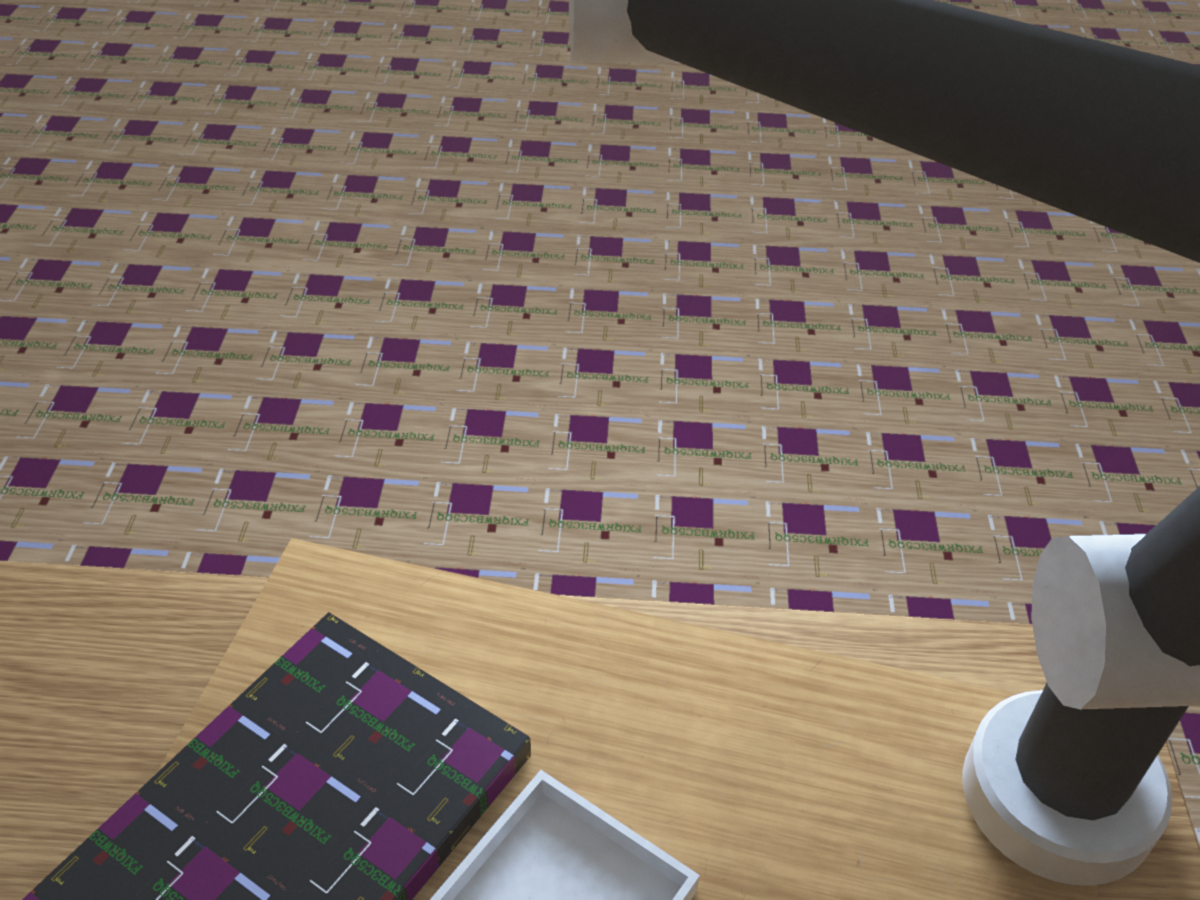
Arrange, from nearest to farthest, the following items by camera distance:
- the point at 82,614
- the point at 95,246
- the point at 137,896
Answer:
the point at 137,896
the point at 82,614
the point at 95,246

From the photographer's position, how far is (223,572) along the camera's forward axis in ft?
6.404

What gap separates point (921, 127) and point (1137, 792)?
0.410 metres

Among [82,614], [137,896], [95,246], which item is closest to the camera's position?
[137,896]

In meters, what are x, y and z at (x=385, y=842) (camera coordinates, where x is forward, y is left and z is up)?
(0.680, 0.119, -0.218)

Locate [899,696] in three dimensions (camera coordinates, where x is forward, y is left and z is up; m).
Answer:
(0.782, -0.191, -0.157)

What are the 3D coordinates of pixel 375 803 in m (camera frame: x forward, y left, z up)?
(0.697, 0.128, -0.201)

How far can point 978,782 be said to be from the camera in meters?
0.706

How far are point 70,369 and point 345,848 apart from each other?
73.15 inches

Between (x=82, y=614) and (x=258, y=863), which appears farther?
(x=82, y=614)

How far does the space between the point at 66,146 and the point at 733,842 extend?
2.671m

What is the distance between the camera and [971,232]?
2.678m

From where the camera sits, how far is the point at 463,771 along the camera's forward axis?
28.07 inches

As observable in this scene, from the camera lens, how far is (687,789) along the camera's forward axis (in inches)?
28.80

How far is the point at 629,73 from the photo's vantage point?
315.2 centimetres

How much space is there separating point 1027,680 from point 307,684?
45.9cm

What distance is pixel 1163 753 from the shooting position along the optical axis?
75.8 cm

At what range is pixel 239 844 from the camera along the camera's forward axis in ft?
2.223

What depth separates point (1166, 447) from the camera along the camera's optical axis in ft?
7.247

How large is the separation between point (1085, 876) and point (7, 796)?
24.43 inches

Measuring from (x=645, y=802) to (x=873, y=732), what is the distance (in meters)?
0.152

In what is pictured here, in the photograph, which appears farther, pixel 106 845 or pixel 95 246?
pixel 95 246
